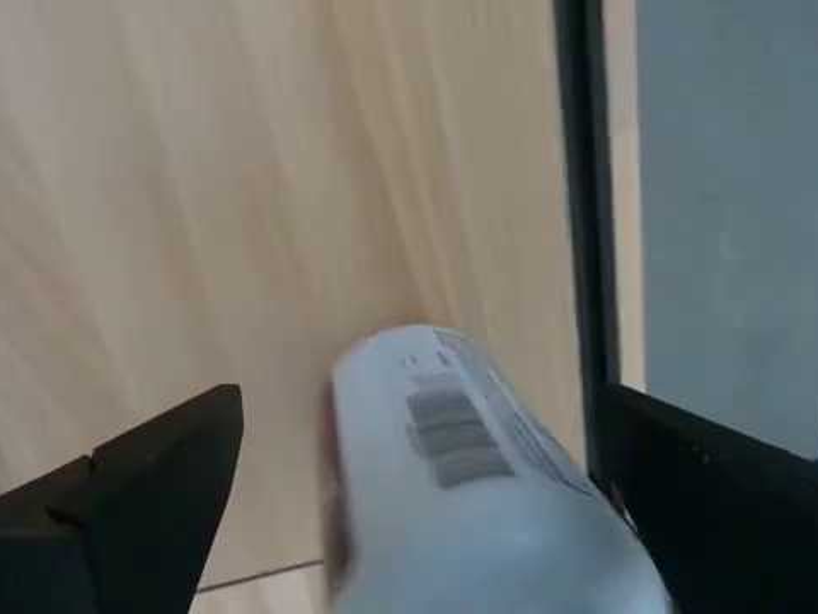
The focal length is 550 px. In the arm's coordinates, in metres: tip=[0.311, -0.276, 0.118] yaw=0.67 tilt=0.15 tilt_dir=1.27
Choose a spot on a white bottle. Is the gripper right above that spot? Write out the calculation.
White bottle: pixel (474, 527)
Going straight down, the gripper lands at: (379, 305)
Gap right in the image: about 0.005 m
Gap up in the image: about -0.015 m
Image right, in the arm's axes = (cos(yaw), sin(yaw)) = (cos(0.67), sin(0.67)) = (0.784, 0.621)
Image up, in the arm's axes = (-sin(yaw), cos(yaw)) = (-0.621, 0.784)
Move = gap right * image right + gap up * image up = 0.005 * (0.784, 0.621) + (-0.015) * (-0.621, 0.784) = (0.013, -0.009) m
Goal = tip + move = (0.311, -0.276) + (0.013, -0.009) = (0.324, -0.285) m
Distance to move = sqrt(0.013^2 + (-0.009)^2) = 0.016 m
Lined up (within 0.02 m)? 0.016 < 0.02, so yes
